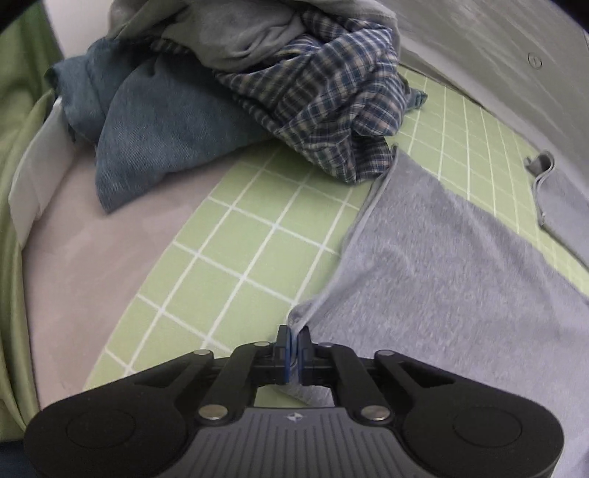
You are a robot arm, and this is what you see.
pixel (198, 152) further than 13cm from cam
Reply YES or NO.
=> YES
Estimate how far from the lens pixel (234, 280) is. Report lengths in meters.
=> 0.171
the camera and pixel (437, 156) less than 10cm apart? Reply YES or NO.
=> NO
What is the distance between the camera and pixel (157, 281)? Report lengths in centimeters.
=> 16.5
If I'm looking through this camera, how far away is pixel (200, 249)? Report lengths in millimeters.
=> 178
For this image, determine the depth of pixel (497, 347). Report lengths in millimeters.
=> 160
